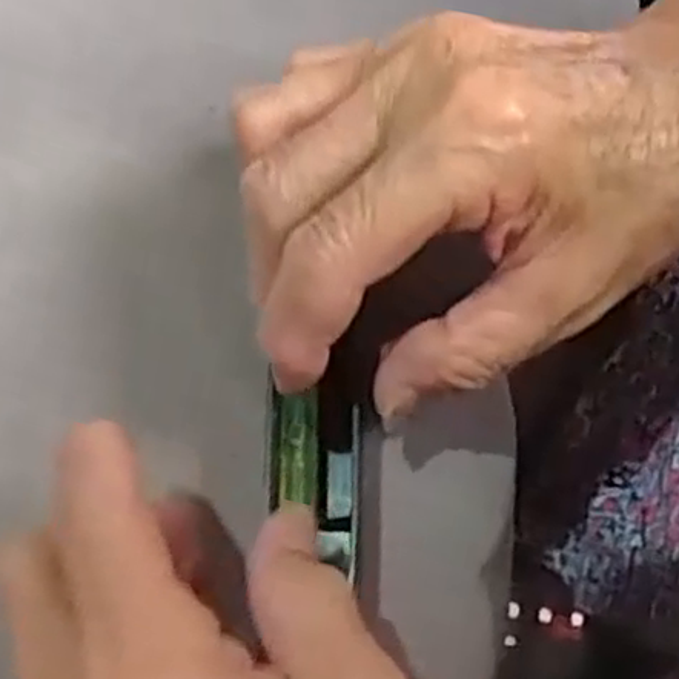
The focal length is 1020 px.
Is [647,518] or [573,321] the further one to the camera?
[647,518]

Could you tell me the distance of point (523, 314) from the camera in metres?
0.23

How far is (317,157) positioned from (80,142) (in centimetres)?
11.8

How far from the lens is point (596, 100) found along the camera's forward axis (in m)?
0.22

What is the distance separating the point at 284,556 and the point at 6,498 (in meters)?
0.10

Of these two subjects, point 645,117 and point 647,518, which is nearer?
point 645,117

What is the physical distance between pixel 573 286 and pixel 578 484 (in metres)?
0.18

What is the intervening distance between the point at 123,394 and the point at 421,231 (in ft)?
0.40

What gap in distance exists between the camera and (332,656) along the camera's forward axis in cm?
19.9

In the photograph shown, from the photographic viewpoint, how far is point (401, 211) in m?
0.21

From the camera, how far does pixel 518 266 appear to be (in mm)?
232

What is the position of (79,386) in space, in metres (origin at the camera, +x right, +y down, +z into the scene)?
(-0.074, 0.014, 0.298)

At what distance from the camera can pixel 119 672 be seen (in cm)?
17.5

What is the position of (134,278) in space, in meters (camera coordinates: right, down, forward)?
(-0.060, -0.017, 0.308)

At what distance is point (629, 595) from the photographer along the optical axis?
32.1 cm

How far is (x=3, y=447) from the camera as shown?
0.957 feet

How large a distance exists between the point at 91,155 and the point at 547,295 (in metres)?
0.15

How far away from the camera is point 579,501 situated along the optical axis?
1.284ft

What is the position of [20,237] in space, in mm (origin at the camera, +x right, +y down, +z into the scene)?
(-93, -29, 310)

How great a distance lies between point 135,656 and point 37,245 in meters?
0.17
